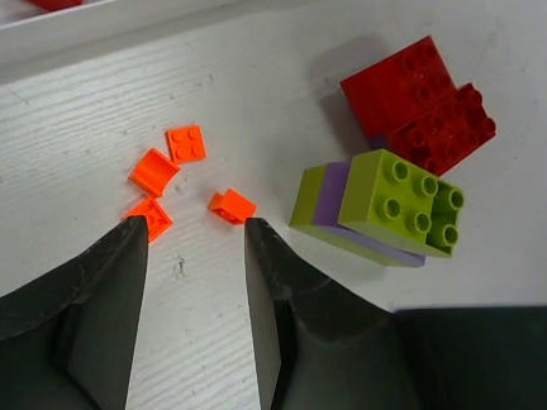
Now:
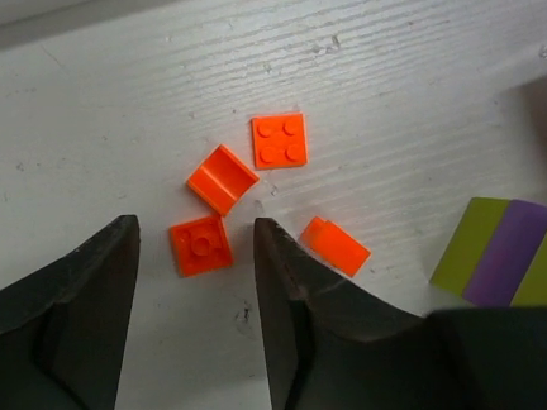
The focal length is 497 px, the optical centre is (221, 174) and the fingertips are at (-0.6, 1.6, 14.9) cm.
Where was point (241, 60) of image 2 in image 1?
[153, 92]
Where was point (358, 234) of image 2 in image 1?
[243, 200]
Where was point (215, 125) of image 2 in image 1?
[142, 137]
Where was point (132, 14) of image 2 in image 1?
[72, 64]
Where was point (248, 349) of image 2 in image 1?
[185, 291]
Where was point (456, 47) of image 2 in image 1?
[280, 79]
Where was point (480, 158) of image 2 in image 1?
[303, 145]
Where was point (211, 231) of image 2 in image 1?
[152, 209]
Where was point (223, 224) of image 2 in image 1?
[158, 203]
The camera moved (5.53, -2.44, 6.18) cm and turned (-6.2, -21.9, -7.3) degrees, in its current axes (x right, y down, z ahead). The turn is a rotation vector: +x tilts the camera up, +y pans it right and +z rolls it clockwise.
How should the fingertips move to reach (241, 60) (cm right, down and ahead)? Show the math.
In image 1: (153, 92)
Lens distortion: small
Without the rotation = (153, 92) rotated by (6.2, 21.9, 7.3) degrees = (362, 36)
Parallax in x = 362 - 241 = 121 px
Pixels from centre = 362 - 221 = 141 px
Depth = (focal length · move right - pixels from centre · move ahead) / parallax = (497 · 5.53 - 141 · 6.18) / 121 = (2748.41 - 871.38) / 121 = 1877.03 / 121 = 15.5 cm
Right of the camera = (x - centre x) · depth / focal length = (241 - 221) · 15.5 / 497 = 0.6 cm
Down from the camera = (y - centre y) · depth / focal length = (60 - 174) · 15.5 / 497 = -3.6 cm
Offset = (right, down, depth) - fingertips = (0.6, -3.6, 15.5) - (-0.6, 1.6, 14.9) = (1.2, -5.2, 0.6) cm
Would the fingertips close on that exact spot? no
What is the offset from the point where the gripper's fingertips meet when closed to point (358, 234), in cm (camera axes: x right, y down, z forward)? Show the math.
In image 1: (243, 200)
Lens distortion: small
Without the rotation = (243, 200) rotated by (6.2, 21.9, 7.3) degrees = (446, 161)
Parallax in x = 446 - 358 = 88 px
Pixels from centre = 446 - 221 = 225 px
Depth = (focal length · move right - pixels from centre · move ahead) / parallax = (497 · 5.53 - 225 · 6.18) / 88 = (2748.41 - 1390.5) / 88 = 1357.91 / 88 = 15.4 cm
Right of the camera = (x - centre x) · depth / focal length = (358 - 221) · 15.4 / 497 = 4.2 cm
Down from the camera = (y - centre y) · depth / focal length = (234 - 174) · 15.4 / 497 = 1.9 cm
Offset = (right, down, depth) - fingertips = (4.2, 1.9, 15.4) - (-0.6, 1.6, 14.9) = (4.8, 0.3, 0.5) cm
Would the fingertips close on that exact spot? maybe
